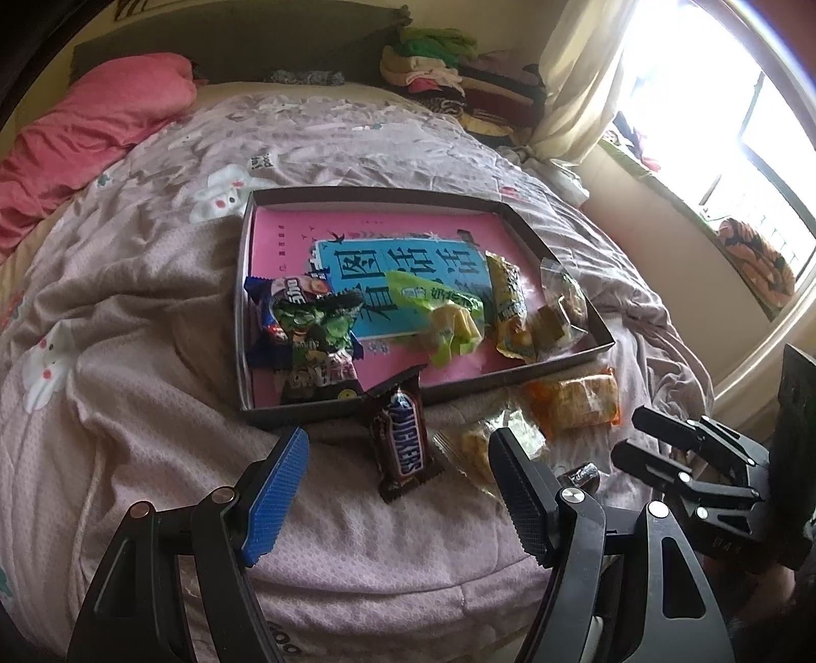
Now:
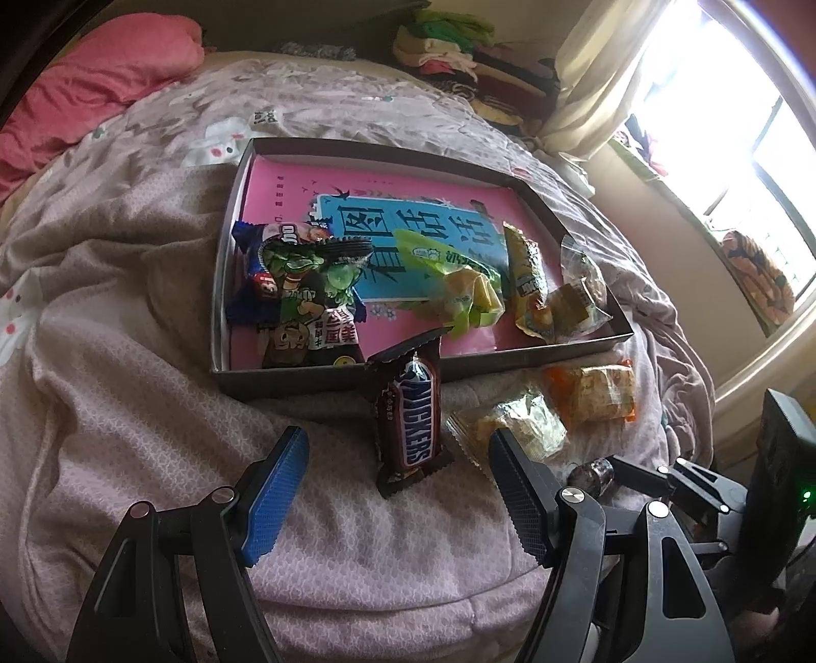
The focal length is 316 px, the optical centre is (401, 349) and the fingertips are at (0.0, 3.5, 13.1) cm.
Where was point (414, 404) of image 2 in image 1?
[401, 427]
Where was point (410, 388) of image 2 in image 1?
[396, 415]
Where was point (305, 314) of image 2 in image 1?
[312, 360]
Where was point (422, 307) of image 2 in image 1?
[412, 340]
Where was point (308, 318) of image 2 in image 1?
[314, 363]
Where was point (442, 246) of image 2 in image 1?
[428, 282]
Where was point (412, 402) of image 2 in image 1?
[400, 425]
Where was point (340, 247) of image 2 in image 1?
[336, 300]
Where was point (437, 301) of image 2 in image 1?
[424, 334]
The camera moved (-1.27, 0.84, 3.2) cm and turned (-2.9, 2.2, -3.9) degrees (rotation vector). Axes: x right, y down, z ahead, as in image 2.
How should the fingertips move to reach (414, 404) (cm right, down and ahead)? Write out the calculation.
In image 1: (401, 427)
Lens distortion: small
With the camera's turn undone = (401, 427) rotated by (2.9, -2.2, 3.9) degrees = (384, 410)
Disparity in x = 384 - 414 = -30 px
Pixels from centre = 384 - 401 = -17 px
Depth = (focal length * move right - pixels from centre * move ahead) / disparity = (316 * (-1.27) - (-17) * 3.2) / (-30) = (-401.32 - (-54.4)) / (-30) = -346.92 / (-30) = 11.6 cm
Right of the camera = (x - centre x) * depth / focal length = (414 - 401) * 11.6 / 316 = 0.5 cm
Down from the camera = (y - centre y) * depth / focal length = (404 - 349) * 11.6 / 316 = 2.0 cm
Offset = (right, down, depth) - fingertips = (0.5, 2.0, 11.6) - (0.0, 3.5, 13.1) = (0.5, -1.5, -1.5) cm
Between the fingers? maybe
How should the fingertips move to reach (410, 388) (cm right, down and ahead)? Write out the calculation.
In image 1: (396, 415)
Lens distortion: small
With the camera's turn undone = (396, 415) rotated by (2.9, -2.2, 3.9) degrees = (380, 398)
Disparity in x = 380 - 410 = -30 px
Pixels from centre = 380 - 401 = -21 px
Depth = (focal length * move right - pixels from centre * move ahead) / disparity = (316 * (-1.27) - (-21) * 3.2) / (-30) = (-401.32 - (-67.2)) / (-30) = -334.12 / (-30) = 11.1 cm
Right of the camera = (x - centre x) * depth / focal length = (410 - 401) * 11.1 / 316 = 0.3 cm
Down from the camera = (y - centre y) * depth / focal length = (388 - 349) * 11.1 / 316 = 1.4 cm
Offset = (right, down, depth) - fingertips = (0.3, 1.4, 11.1) - (0.0, 3.5, 13.1) = (0.3, -2.1, -2.0) cm
Between the fingers? no
